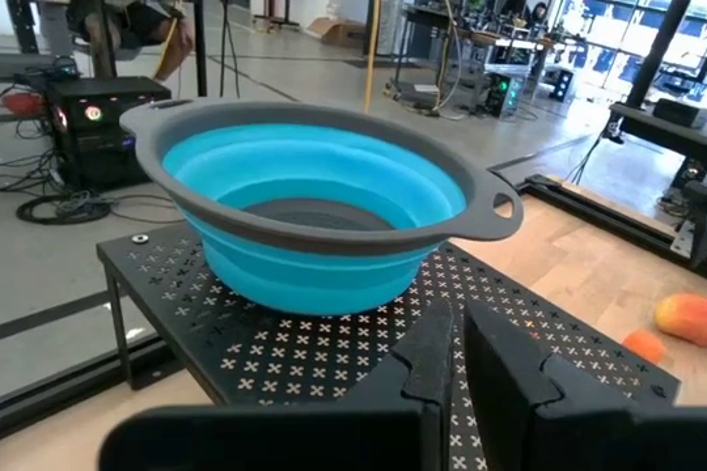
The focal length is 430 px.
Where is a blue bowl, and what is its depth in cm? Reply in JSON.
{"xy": [312, 190], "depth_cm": 34.5}
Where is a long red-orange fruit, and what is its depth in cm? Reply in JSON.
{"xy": [693, 318], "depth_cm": 52.7}
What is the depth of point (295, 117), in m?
0.33
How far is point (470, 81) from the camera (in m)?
5.14
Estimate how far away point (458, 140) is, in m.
4.04
